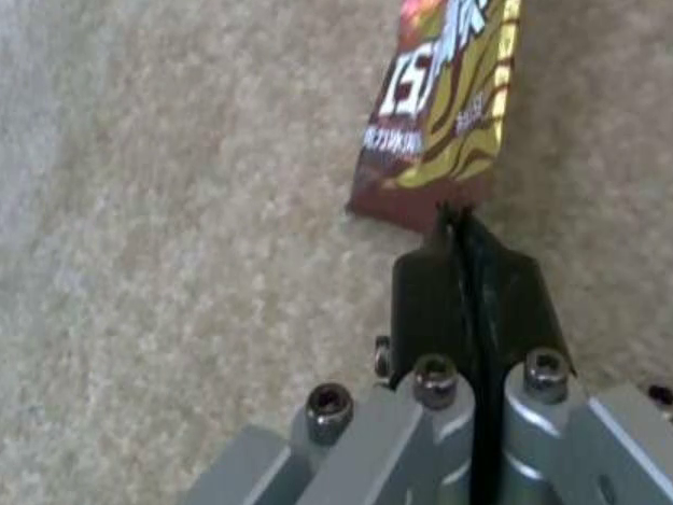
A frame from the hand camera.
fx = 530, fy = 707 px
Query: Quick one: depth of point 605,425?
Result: 2.8 inches
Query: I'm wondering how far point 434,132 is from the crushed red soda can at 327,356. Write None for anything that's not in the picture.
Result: None
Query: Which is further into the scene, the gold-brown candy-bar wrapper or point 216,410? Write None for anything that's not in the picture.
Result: point 216,410
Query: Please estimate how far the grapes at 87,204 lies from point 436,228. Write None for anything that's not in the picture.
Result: None
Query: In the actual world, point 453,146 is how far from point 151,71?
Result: 5.5 inches
